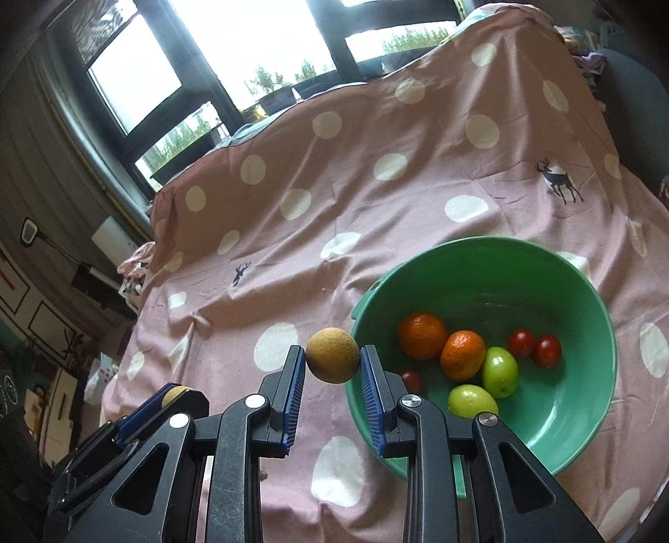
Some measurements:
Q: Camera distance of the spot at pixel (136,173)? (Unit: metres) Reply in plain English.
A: Maybe 1.019 metres.
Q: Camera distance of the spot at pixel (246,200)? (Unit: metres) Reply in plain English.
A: Maybe 0.565 metres.
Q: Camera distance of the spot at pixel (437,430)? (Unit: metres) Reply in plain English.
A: Maybe 0.063 metres.
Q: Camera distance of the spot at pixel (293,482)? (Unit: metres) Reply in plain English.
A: Maybe 0.193 metres.
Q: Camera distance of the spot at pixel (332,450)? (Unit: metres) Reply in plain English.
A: Maybe 0.198 metres.
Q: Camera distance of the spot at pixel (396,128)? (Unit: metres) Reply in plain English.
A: Maybe 0.439 metres.
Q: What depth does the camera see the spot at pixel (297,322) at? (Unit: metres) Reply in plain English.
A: Around 0.331 metres.
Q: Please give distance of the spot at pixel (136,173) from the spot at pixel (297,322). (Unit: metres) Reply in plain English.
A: 1.423 metres
